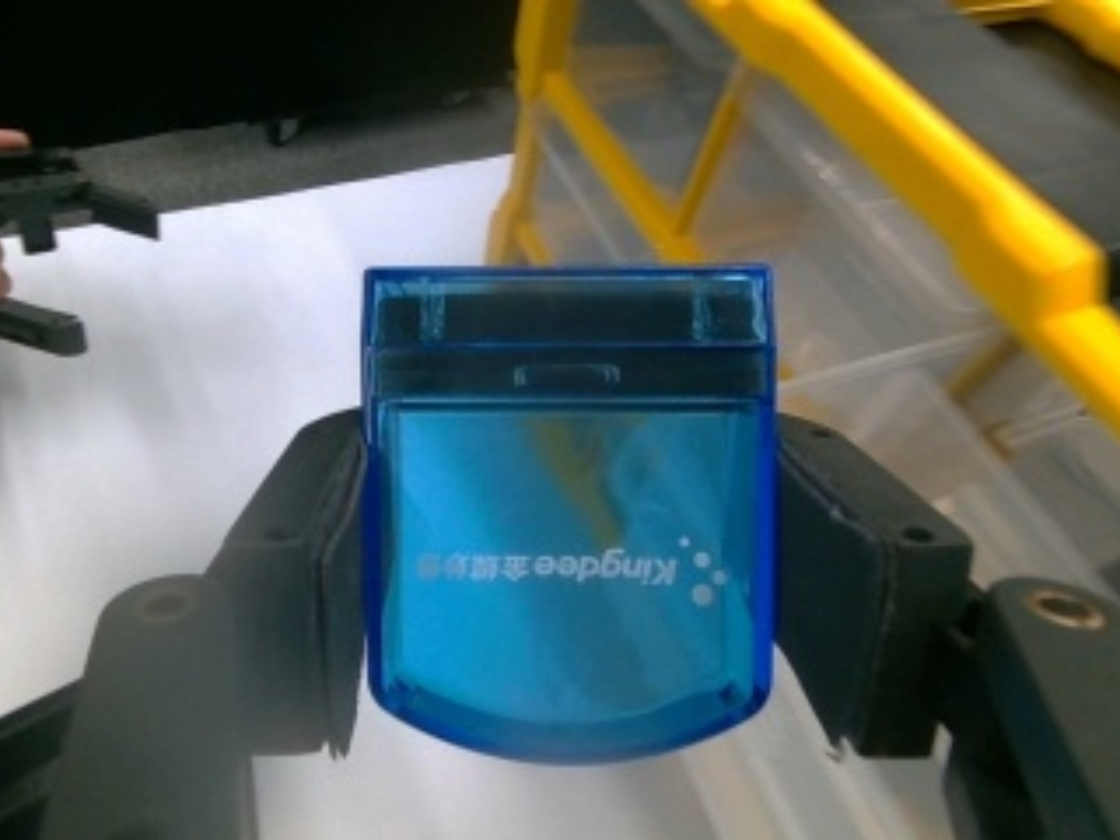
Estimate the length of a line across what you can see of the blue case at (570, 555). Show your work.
Real size ≈ 5.4 cm
Opposite edges: (570, 271), (570, 761)
Apparent size = 761 - 271 = 490 px
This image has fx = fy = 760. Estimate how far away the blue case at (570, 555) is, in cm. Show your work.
Distance from the camera = focal length · real size / apparent size = 760 · 5.4 / 490 = 8.4 cm
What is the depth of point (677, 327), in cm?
8.5
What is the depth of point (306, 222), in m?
0.598
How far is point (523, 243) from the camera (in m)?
0.445
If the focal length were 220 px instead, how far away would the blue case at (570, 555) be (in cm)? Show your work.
Distance from the camera = focal length · real size / apparent size = 220 · 5.4 / 490 = 2.4 cm
